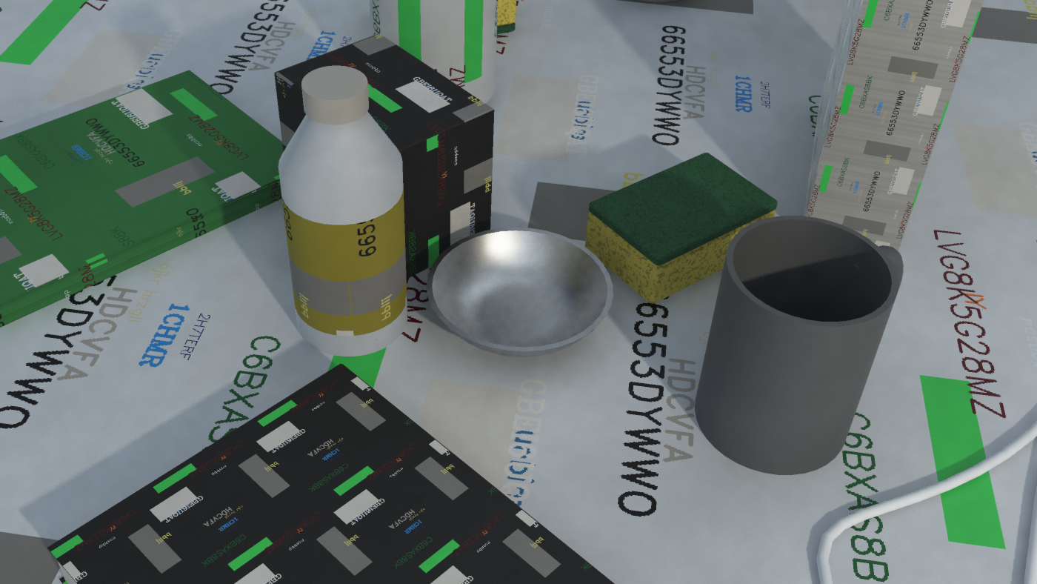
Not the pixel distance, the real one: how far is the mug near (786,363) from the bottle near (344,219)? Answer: Approx. 21.3 centimetres
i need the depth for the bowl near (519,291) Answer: Approx. 63.5 centimetres
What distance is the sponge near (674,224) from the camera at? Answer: Approx. 63.6 centimetres
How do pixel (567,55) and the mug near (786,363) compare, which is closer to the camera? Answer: The mug near (786,363)
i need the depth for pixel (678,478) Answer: Approx. 54.5 centimetres
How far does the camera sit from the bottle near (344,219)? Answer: Approx. 53.7 centimetres
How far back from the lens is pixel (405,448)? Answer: Approx. 52.2 centimetres
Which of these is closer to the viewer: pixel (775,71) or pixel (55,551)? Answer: Pixel (55,551)
